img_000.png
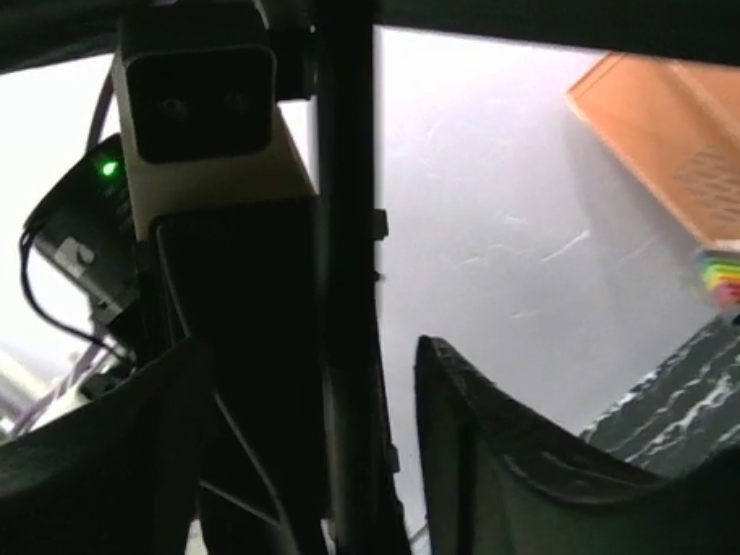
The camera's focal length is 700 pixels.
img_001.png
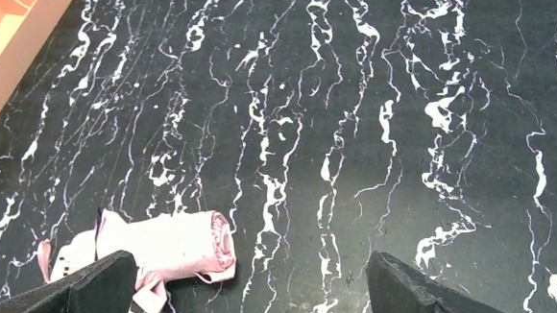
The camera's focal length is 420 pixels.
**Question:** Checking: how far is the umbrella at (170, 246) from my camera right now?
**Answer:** 36.9 cm.

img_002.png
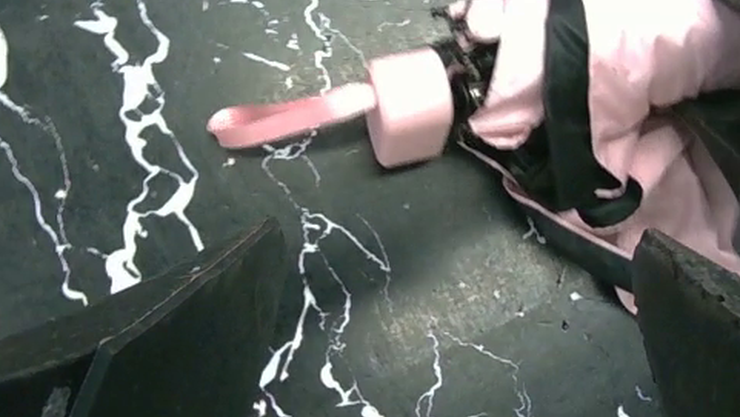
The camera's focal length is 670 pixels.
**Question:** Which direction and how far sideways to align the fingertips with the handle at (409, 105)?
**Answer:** Left: 1.6 cm.

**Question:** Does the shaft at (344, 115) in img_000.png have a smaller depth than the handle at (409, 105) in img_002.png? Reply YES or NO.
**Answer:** YES.

